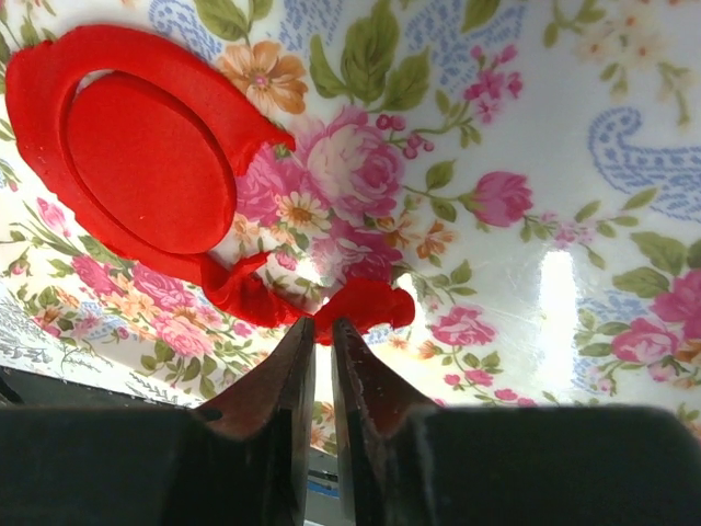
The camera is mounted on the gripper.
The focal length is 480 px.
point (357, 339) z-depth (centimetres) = 12.1
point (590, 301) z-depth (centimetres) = 13.0
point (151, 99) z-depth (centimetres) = 12.8
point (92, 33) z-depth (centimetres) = 12.5
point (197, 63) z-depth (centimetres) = 12.0
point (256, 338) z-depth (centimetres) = 20.0
